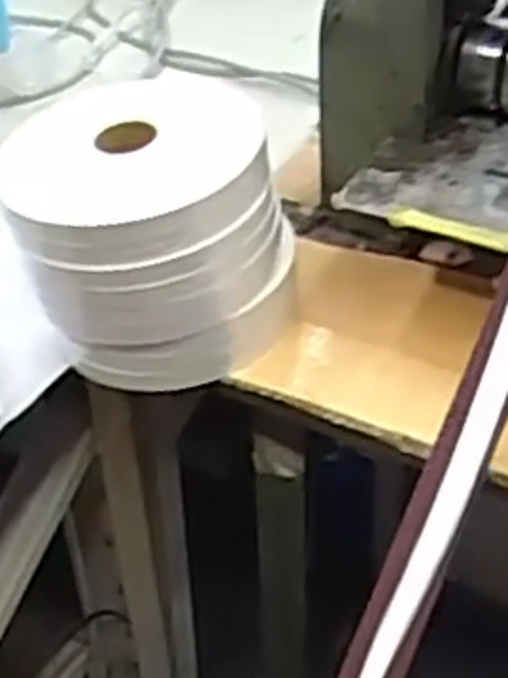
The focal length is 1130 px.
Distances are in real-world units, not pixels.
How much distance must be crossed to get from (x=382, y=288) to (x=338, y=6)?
19.4 cm

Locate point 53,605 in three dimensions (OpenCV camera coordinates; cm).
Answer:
(-20.9, 27.6, 118.1)

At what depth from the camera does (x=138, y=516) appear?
3.518 ft

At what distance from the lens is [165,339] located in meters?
0.687

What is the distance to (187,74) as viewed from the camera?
1172mm

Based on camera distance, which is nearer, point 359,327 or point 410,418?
point 410,418

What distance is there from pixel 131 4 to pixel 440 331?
2.341 ft

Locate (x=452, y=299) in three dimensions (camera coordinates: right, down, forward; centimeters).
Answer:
(13.2, -2.7, 76.8)

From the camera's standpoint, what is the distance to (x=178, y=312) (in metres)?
0.677

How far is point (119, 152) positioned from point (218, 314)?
0.116 m

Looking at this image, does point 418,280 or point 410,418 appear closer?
point 410,418

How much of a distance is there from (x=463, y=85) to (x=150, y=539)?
55.6 cm

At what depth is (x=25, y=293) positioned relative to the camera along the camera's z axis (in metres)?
0.822

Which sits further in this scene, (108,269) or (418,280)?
(418,280)

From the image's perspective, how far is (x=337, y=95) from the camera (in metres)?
0.818

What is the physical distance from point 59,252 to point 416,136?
0.252m

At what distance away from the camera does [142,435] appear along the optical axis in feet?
3.333

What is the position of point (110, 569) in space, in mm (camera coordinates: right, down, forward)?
(-139, 222, 1100)

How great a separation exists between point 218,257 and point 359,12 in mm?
211

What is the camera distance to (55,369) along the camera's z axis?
761 mm

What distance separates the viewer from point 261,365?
719 millimetres
